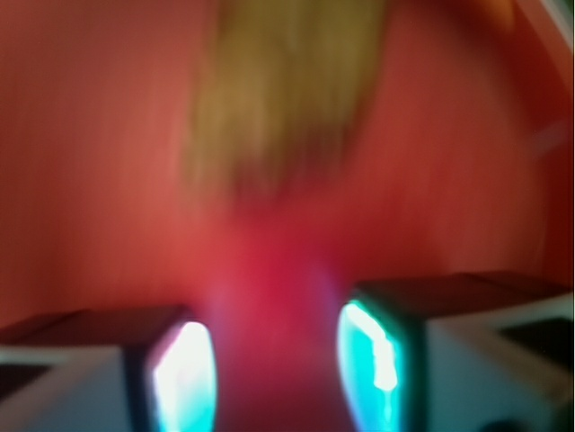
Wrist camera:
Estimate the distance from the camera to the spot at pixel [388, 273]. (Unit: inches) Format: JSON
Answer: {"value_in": 3.0}
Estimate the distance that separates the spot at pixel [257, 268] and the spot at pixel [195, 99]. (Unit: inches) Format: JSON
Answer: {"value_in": 1.8}
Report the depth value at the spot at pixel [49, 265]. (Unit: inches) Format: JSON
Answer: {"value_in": 2.8}
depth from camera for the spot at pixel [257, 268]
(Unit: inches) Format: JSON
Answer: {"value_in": 2.9}
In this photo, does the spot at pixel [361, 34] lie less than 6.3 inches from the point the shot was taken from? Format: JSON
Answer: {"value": true}
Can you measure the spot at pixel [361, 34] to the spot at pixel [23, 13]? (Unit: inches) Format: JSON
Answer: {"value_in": 3.6}
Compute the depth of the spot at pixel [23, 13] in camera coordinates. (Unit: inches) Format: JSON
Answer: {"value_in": 2.8}
